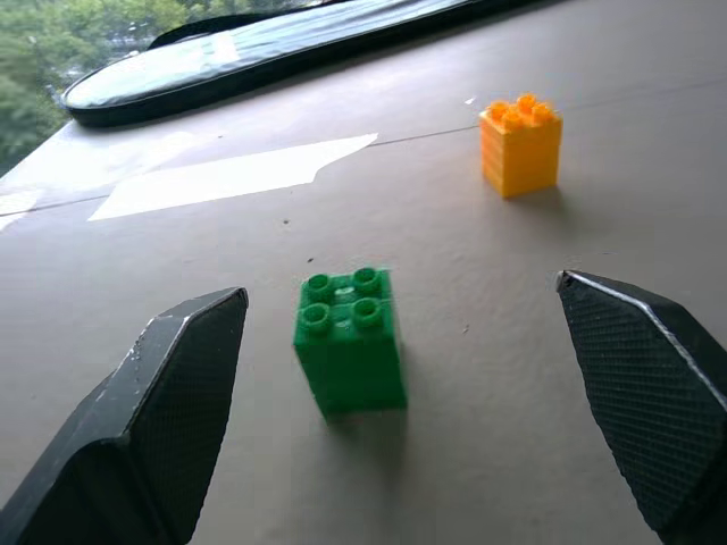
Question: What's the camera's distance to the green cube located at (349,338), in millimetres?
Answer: 128 millimetres

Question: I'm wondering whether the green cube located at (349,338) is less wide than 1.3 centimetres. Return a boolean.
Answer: false

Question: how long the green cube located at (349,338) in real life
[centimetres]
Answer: 4.6 centimetres

